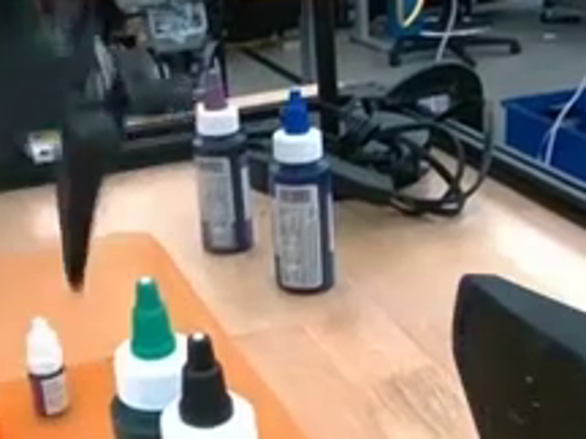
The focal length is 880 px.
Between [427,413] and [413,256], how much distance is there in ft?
0.541

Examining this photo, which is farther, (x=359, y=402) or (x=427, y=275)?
(x=427, y=275)

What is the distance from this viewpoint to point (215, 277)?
55.9 cm

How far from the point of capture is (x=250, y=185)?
2.041ft

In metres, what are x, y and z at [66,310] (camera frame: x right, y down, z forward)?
(-0.120, 0.048, 0.460)

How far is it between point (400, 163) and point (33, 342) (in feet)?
1.059

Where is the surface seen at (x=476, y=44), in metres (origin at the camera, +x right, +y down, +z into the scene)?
(0.772, -0.763, 3.982)

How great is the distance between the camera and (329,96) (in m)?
0.714

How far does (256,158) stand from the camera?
1.968 feet

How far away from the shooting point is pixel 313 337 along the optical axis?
1.597 ft

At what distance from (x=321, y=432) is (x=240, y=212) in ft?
0.660

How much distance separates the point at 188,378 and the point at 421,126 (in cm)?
47.1

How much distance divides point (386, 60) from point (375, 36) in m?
0.455

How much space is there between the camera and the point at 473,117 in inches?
31.37

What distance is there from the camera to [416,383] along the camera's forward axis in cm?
44.8

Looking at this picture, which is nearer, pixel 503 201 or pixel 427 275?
pixel 427 275

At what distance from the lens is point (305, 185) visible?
50.3 cm

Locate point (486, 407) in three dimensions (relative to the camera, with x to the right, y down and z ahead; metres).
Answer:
(0.021, 0.021, 0.106)

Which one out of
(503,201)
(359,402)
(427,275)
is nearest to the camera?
(359,402)

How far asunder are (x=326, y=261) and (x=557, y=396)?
1.437 ft

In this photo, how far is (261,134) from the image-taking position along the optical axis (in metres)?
0.663

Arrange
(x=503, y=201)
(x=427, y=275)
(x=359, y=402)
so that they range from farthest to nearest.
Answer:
(x=503, y=201)
(x=427, y=275)
(x=359, y=402)
